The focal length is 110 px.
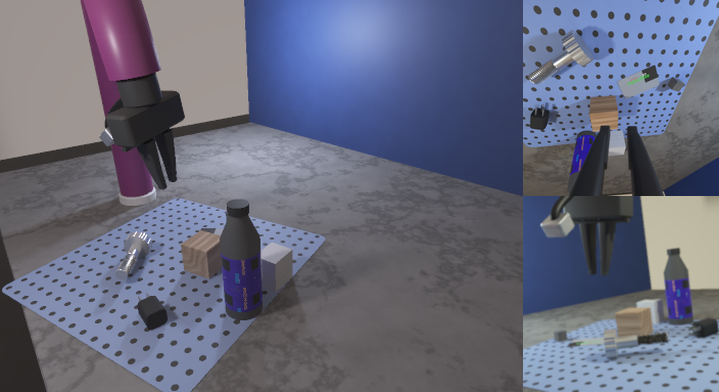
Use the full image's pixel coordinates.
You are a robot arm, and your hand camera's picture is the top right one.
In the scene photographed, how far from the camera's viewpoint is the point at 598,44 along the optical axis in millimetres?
189

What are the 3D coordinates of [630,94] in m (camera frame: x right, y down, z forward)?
(0.022, -0.009, 0.261)

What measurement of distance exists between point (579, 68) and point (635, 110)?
0.566ft

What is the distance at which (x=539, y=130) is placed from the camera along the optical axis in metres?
0.287

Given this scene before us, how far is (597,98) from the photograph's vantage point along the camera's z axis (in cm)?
24.5

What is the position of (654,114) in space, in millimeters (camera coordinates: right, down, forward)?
(97, 48, 319)

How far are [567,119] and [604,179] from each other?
45.7 centimetres

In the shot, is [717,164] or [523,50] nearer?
[523,50]

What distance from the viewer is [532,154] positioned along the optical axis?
1.128ft

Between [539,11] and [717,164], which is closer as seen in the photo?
[539,11]

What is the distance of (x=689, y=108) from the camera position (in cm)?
32.8

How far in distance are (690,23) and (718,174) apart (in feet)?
2.623

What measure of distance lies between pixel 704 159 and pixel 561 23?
827mm

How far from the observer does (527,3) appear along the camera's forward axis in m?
0.147

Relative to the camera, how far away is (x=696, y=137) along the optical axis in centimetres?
44.4

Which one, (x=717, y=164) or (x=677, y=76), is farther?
(x=717, y=164)

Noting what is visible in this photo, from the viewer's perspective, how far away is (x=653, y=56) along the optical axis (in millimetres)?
216
